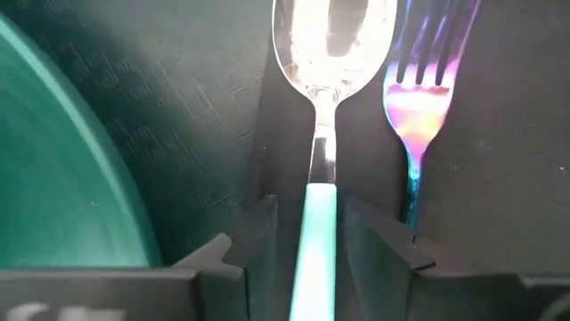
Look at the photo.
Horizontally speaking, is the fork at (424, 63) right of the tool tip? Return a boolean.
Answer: True
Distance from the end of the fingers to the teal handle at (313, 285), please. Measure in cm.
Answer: About 2.7 centimetres.
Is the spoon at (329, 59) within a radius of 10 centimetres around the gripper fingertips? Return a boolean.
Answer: True
